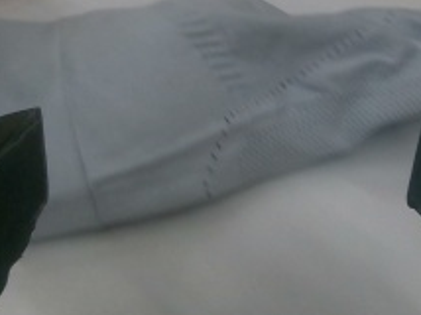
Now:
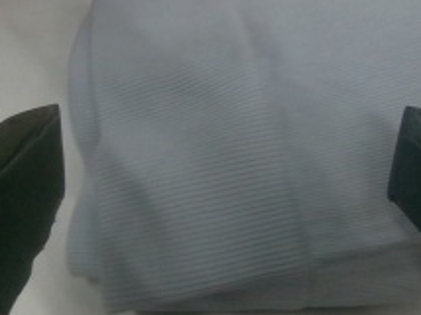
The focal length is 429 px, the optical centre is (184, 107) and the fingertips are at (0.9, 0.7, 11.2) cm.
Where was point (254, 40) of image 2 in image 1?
[65, 71]
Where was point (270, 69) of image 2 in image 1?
[72, 89]
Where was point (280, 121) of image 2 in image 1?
[76, 120]
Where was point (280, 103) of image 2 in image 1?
[78, 114]
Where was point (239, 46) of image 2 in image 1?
[54, 77]
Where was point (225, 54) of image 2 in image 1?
[45, 84]
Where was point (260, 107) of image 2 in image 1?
[65, 119]
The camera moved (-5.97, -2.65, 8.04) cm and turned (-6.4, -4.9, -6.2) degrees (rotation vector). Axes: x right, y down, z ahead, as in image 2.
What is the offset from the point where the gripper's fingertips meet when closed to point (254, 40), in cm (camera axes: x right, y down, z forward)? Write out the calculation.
Match in image 1: (65, 71)
Lens distortion: small
Without the rotation = (65, 71) rotated by (6.4, 4.9, 6.2) degrees = (109, 13)
Shift in x = 109 - 254 = -145 px
Pixels from centre = 109 - 184 = -75 px
Depth = (focal length * move right - pixels from centre * move ahead) / shift = (429 * (-5.97) - (-75) * 8.04) / (-145) = (-2561.13 - (-603)) / (-145) = -1958.13 / (-145) = 13.5 cm
Right of the camera = (x - centre x) * depth / focal length = (254 - 184) * 13.5 / 429 = 2.2 cm
Down from the camera = (y - centre y) * depth / focal length = (40 - 107) * 13.5 / 429 = -2.1 cm
From the fingertips = (right, down, depth) - fingertips = (2.2, -2.1, 13.5) - (0.9, 0.7, 11.2) = (1.3, -2.8, 2.3) cm
Between the fingers? no
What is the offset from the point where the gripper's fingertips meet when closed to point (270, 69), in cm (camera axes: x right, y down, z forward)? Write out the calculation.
Match in image 1: (72, 89)
Lens distortion: small
Without the rotation = (72, 89) rotated by (6.4, 4.9, 6.2) degrees = (114, 31)
Shift in x = 114 - 270 = -156 px
Pixels from centre = 114 - 184 = -70 px
Depth = (focal length * move right - pixels from centre * move ahead) / shift = (429 * (-5.97) - (-70) * 8.04) / (-156) = (-2561.13 - (-562.8)) / (-156) = -1998.33 / (-156) = 12.8 cm
Right of the camera = (x - centre x) * depth / focal length = (270 - 184) * 12.8 / 429 = 2.6 cm
Down from the camera = (y - centre y) * depth / focal length = (69 - 107) * 12.8 / 429 = -1.1 cm
From the fingertips = (right, down, depth) - fingertips = (2.6, -1.1, 12.8) - (0.9, 0.7, 11.2) = (1.7, -1.8, 1.6) cm
Between the fingers? no
